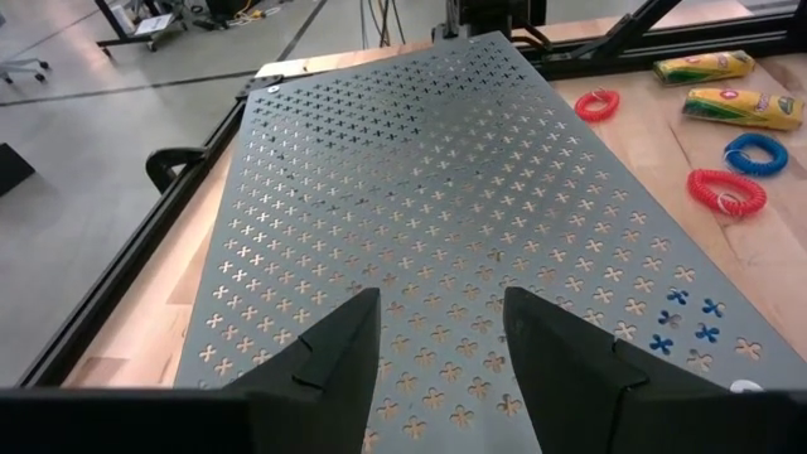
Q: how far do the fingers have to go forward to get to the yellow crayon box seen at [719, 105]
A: 32.5 centimetres from the fingertips.
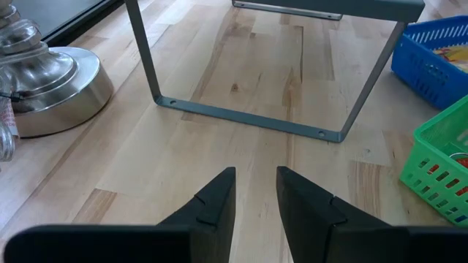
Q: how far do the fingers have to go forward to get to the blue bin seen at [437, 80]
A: 18.0 centimetres from the fingertips.
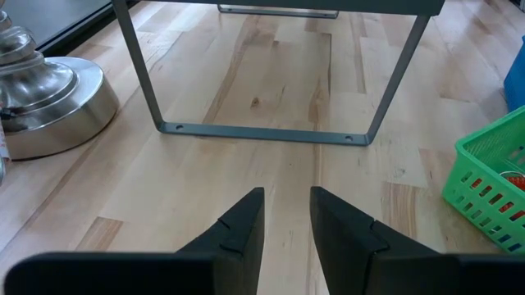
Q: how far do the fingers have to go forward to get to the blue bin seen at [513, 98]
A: 20.6 centimetres from the fingertips.
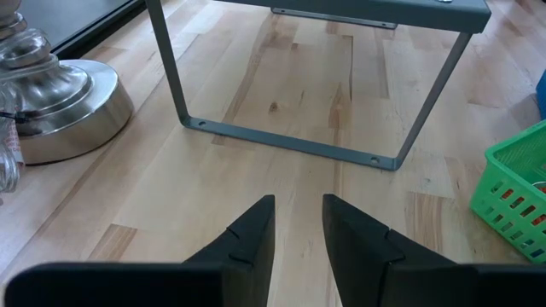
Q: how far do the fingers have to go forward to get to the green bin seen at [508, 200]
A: 6.4 centimetres from the fingertips.
